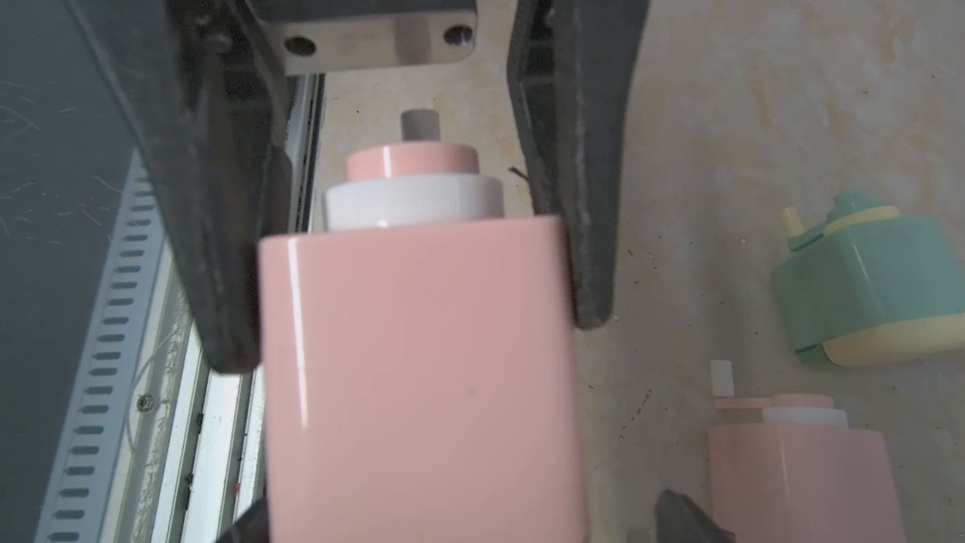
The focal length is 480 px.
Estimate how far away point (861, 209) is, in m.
0.253
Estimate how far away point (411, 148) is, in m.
0.078
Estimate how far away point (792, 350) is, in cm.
29.9
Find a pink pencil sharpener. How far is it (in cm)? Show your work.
Position in the image: (423, 428)
Edges: (266, 382), (575, 363)
Size in pixels = √((575 - 266)² + (382 - 363)²) = 310 px
Actual size ≈ 4.8 cm
Depth = focal length × actual size / size in pixels = 480 × 4.8 / 310 = 7.4 cm
